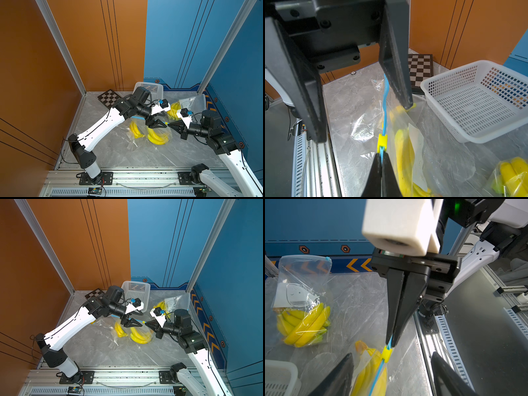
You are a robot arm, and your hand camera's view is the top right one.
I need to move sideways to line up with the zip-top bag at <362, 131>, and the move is 3.4in to the left.
